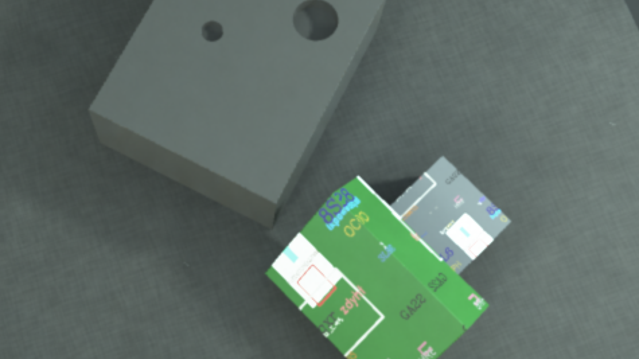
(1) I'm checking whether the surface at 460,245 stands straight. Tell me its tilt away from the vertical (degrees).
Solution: 90 degrees
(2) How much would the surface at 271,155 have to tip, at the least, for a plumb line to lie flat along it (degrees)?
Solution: 90 degrees
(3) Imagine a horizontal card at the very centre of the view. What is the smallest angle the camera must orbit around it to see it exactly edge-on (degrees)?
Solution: 74 degrees
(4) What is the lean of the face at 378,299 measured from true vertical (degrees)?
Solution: 43 degrees
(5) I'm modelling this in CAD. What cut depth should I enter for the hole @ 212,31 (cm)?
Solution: 0.8 cm
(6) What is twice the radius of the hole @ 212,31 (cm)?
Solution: 1.6 cm
